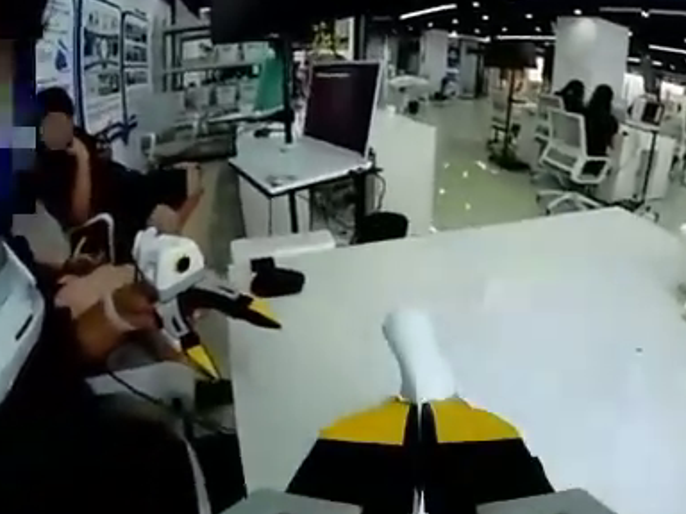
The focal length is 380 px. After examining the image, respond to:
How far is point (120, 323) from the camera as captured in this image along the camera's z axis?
50.8 cm

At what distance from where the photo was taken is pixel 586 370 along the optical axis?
17.47 inches

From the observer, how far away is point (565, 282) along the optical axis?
2.124 ft

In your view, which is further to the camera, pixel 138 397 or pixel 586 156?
pixel 586 156

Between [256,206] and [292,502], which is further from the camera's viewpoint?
[256,206]

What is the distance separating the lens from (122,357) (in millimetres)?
609

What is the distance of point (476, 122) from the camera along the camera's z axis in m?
4.855

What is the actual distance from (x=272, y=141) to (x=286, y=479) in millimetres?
1766

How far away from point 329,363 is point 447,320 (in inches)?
8.01

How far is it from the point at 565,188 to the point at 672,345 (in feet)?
10.941

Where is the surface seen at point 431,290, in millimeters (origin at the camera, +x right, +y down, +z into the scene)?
(157, 60, 661)

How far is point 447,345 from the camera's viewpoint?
530mm

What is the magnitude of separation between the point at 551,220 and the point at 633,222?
11.77 inches

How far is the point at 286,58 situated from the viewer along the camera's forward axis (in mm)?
1497

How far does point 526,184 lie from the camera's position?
361.7cm

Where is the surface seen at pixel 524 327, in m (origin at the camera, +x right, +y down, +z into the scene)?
(0.286, 0.118, 0.549)

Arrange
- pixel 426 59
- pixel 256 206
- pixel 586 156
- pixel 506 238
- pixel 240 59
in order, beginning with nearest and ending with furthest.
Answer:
1. pixel 506 238
2. pixel 256 206
3. pixel 586 156
4. pixel 240 59
5. pixel 426 59

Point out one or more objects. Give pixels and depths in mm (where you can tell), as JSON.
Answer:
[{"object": "person", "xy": [77, 468]}, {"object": "monitor", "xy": [340, 106], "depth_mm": 912}]
